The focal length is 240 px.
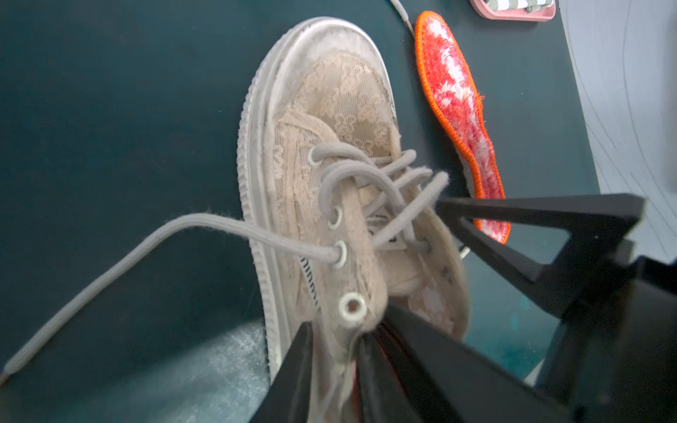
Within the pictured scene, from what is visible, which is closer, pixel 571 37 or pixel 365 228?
pixel 365 228

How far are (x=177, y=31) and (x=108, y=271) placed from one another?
12.6 centimetres

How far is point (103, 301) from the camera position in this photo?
110 millimetres

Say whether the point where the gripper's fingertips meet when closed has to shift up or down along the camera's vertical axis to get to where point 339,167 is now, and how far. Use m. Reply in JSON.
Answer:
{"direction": "up", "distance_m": 0.065}

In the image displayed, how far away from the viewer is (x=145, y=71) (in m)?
0.127

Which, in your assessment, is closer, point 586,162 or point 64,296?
point 64,296

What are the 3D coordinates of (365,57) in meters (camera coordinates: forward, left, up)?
(0.167, -0.021, 0.099)

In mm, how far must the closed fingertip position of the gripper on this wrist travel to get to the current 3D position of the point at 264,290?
54

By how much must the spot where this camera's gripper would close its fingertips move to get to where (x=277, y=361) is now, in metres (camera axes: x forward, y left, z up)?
(0.034, 0.032, -0.029)

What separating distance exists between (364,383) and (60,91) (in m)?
0.174

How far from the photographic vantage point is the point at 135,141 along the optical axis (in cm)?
12.1

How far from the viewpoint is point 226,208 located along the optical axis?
13.8 cm

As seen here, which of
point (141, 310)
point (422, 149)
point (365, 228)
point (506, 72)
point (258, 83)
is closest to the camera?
point (365, 228)

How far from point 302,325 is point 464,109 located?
24.2 centimetres

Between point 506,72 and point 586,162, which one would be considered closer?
point 506,72

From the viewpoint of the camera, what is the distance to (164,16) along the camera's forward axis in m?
0.133

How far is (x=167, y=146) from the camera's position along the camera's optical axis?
0.419 ft

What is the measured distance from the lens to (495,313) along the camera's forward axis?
0.243 meters

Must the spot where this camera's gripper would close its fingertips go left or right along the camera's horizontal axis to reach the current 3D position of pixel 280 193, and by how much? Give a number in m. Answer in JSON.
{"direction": "left", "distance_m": 0.029}

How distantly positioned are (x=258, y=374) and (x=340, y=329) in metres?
0.092

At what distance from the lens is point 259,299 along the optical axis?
14.1 cm

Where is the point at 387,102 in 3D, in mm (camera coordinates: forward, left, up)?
(169, -37, 70)

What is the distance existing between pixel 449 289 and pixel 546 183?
319 millimetres

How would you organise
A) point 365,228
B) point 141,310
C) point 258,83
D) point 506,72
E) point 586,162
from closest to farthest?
point 365,228 < point 141,310 < point 258,83 < point 506,72 < point 586,162

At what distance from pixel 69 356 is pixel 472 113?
329mm

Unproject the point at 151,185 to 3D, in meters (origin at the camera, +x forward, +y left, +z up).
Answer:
(0.123, 0.096, 0.010)

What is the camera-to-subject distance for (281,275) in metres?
0.125
